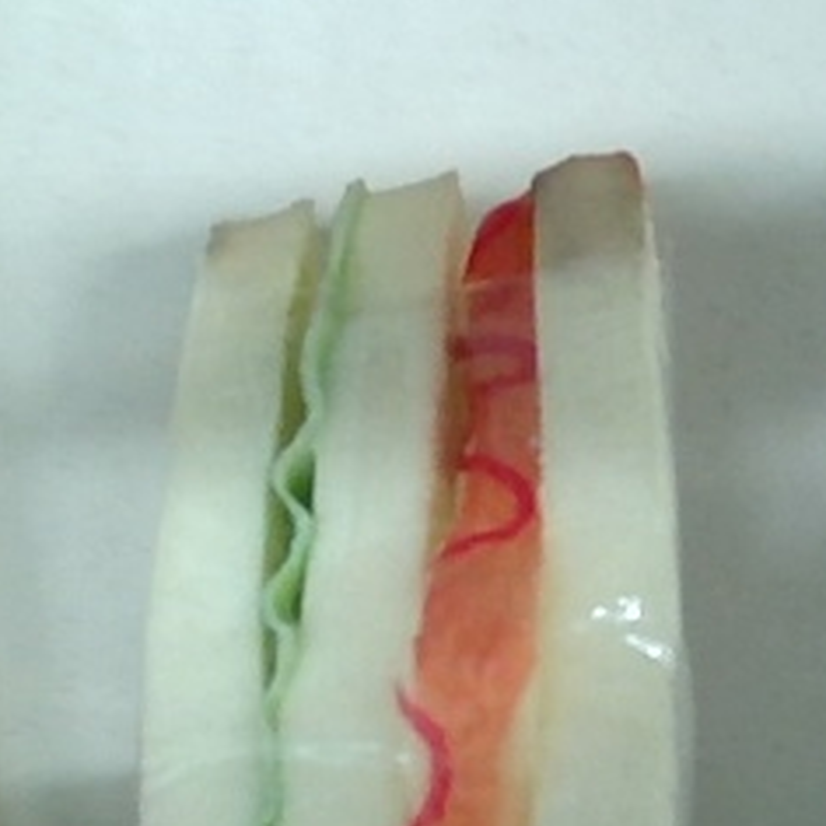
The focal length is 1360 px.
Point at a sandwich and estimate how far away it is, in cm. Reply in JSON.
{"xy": [414, 785], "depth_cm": 11.7}
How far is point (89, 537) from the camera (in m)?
0.176
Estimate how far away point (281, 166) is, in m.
0.164
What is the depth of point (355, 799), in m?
0.117
